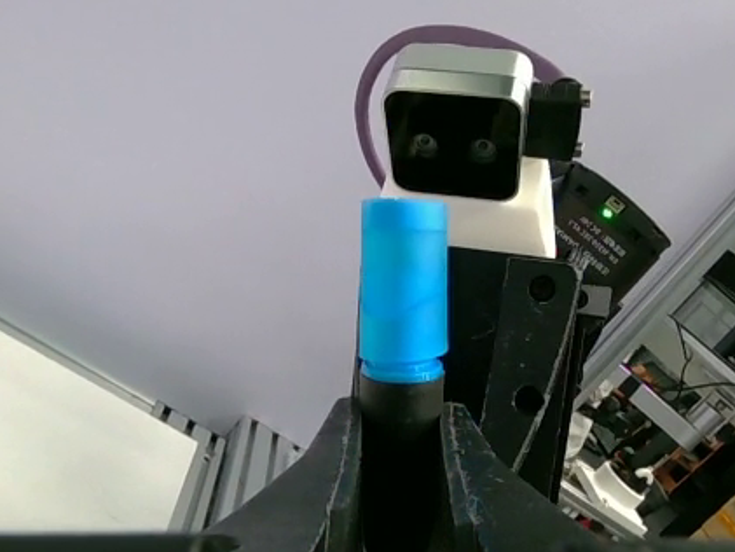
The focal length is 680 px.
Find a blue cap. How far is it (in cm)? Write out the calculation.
Position in the image: (402, 329)
Edge pixels: (404, 200), (404, 383)
Span in the image = 383 − 200 = 183 px
True span ≈ 3.4 cm
Depth = focal length × true span / span in the image = 680 × 3.4 / 183 = 12.6 cm
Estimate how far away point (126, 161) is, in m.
0.68
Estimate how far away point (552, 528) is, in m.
0.08
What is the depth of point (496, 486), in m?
0.10
